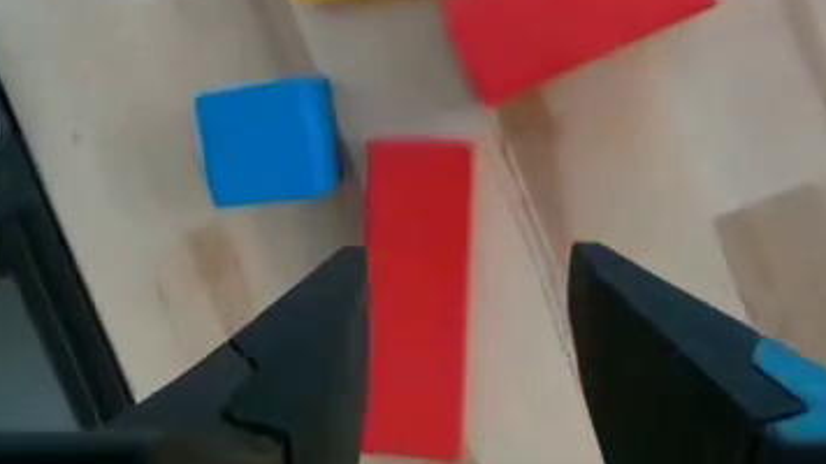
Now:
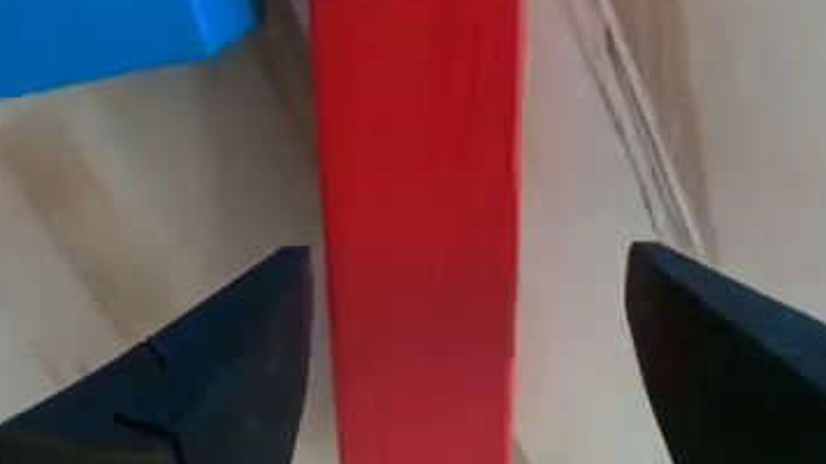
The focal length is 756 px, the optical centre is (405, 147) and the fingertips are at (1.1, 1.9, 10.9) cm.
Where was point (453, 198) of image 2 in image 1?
[432, 276]
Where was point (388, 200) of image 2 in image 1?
[398, 276]
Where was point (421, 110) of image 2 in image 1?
[418, 229]
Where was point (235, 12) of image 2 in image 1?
[329, 176]
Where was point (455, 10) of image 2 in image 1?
[437, 180]
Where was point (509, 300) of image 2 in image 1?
[463, 345]
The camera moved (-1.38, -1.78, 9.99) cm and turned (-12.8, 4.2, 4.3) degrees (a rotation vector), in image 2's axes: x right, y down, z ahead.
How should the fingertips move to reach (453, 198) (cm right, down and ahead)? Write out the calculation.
Match in image 1: (432, 276)
Lens distortion: small
With the camera's turn undone = (432, 276) rotated by (12.8, -4.2, -4.3) degrees = (380, 106)
Parallax in y = 106 - 198 = -92 px
Pixels from centre = 106 - 147 = -41 px
Depth = (focal length · move down - pixels from centre · move ahead) / parallax = (756 · (-1.78) - (-41) · 9.99) / (-92) = (-1345.68 - (-409.59)) / (-92) = -936.09 / (-92) = 10.2 cm
Right of the camera = (x - centre x) · depth / focal length = (453 - 405) · 10.2 / 756 = 0.6 cm
Down from the camera = (y - centre y) · depth / focal length = (198 - 147) · 10.2 / 756 = 0.7 cm
From the fingertips = (right, down, depth) - fingertips = (0.6, 0.7, 10.2) - (1.1, 1.9, 10.9) = (-0.5, -1.2, -0.7) cm
Between the fingers? maybe
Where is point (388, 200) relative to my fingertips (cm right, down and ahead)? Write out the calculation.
Match in image 1: (398, 276)
Lens distortion: small
With the camera's turn undone = (398, 276) rotated by (12.8, -4.2, -4.3) degrees = (346, 108)
Parallax in y = 108 - 200 = -92 px
Pixels from centre = 108 - 147 = -39 px
Depth = (focal length · move down - pixels from centre · move ahead) / parallax = (756 · (-1.78) - (-39) · 9.99) / (-92) = (-1345.68 - (-389.61)) / (-92) = -956.07 / (-92) = 10.4 cm
Right of the camera = (x - centre x) · depth / focal length = (388 - 405) · 10.4 / 756 = -0.2 cm
Down from the camera = (y - centre y) · depth / focal length = (200 - 147) · 10.4 / 756 = 0.7 cm
From the fingertips = (right, down, depth) - fingertips = (-0.2, 0.7, 10.4) - (1.1, 1.9, 10.9) = (-1.3, -1.2, -0.5) cm
Between the fingers? maybe
